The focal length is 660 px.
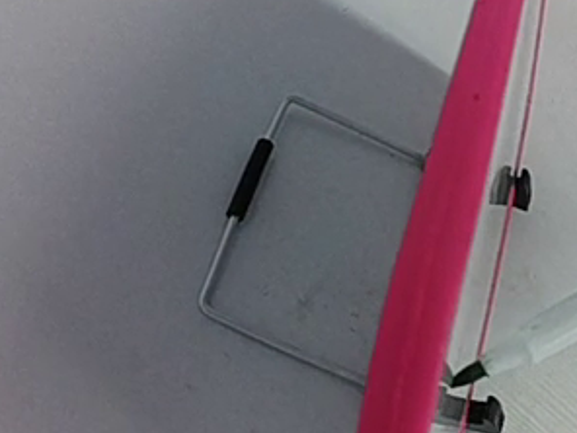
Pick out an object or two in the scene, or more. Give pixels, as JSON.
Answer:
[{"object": "wire stand", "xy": [252, 178]}]

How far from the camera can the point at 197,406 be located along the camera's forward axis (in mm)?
316

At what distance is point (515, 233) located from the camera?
41.4 cm

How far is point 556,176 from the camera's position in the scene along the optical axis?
17.64 inches

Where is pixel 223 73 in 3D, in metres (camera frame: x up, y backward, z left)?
(0.092, -0.422, 0.043)

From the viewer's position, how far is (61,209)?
0.349 meters

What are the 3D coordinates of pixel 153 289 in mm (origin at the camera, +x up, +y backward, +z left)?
(-38, -340, 71)

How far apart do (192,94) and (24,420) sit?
0.712 ft

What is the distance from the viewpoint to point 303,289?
361 millimetres

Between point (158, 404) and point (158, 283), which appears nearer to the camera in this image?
point (158, 404)

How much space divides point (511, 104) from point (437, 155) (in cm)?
44.0

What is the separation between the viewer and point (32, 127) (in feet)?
1.211

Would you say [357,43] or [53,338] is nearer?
[53,338]

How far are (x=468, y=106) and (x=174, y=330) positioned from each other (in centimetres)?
28.2

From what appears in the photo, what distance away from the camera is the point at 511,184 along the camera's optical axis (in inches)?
16.77

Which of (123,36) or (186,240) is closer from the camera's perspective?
(186,240)

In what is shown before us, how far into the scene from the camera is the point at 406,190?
16.19 inches

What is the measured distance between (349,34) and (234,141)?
13.4 cm
